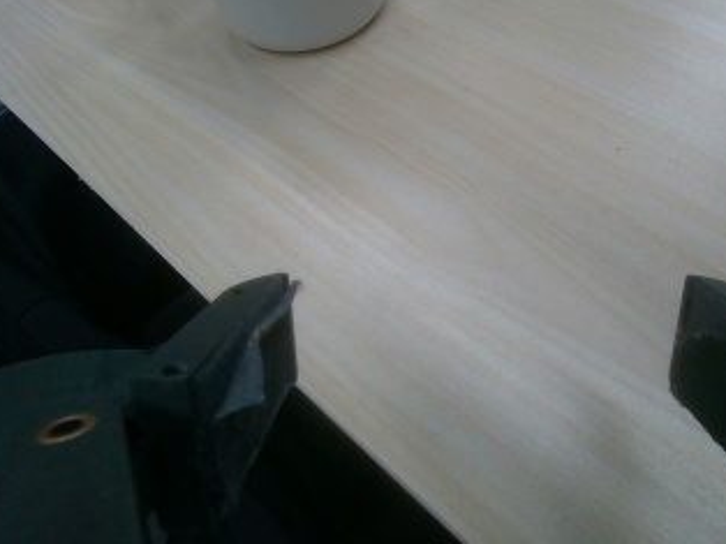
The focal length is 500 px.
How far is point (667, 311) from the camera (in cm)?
14.0
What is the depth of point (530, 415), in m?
0.127
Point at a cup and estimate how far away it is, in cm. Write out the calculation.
Pixel: (287, 19)
Endpoints: (227, 19), (371, 19)
Size in pixels = 371 - 227 = 144 px
True size ~ 5.7 cm
Depth = focal length * true size / size in pixels = 500 * 5.7 / 144 = 19.8 cm
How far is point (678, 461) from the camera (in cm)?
12.1
